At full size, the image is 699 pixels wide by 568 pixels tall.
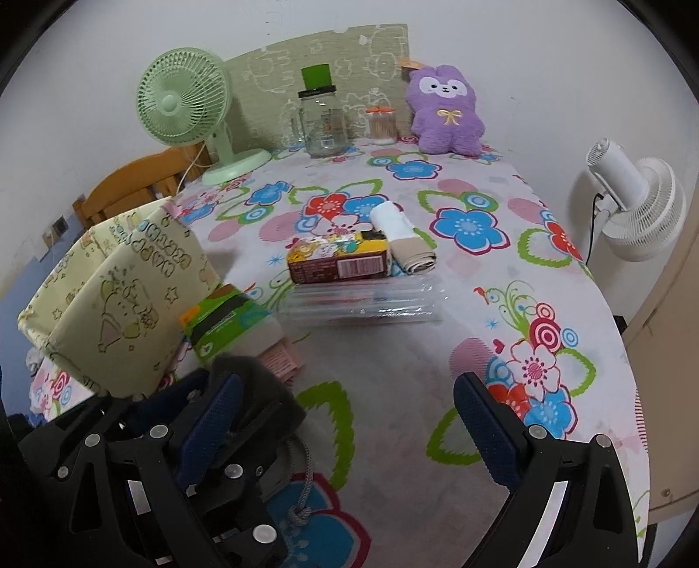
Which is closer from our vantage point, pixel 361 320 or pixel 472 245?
pixel 361 320

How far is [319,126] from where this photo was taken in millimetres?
411

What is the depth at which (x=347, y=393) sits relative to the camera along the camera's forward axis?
14.9 cm

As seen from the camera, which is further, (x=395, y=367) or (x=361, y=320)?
(x=361, y=320)

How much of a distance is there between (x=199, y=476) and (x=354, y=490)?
78mm

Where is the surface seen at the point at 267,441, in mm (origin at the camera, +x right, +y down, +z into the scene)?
(-34, 61, 101)

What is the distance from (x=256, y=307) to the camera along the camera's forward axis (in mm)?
163

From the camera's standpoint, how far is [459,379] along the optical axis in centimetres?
10.6

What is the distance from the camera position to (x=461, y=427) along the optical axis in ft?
0.41

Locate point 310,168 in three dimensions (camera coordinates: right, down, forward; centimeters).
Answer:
(-6.4, -22.6, 42.4)

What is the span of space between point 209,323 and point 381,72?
1.917ft

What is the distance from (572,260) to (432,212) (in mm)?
158

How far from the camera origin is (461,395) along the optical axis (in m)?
0.10

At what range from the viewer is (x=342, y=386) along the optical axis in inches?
5.99

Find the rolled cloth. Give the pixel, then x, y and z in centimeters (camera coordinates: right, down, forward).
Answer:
(402, 236), at (4.7, -5.3, 22.1)

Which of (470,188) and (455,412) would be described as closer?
(455,412)

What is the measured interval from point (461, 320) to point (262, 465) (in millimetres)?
147

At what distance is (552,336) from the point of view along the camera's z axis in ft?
0.48
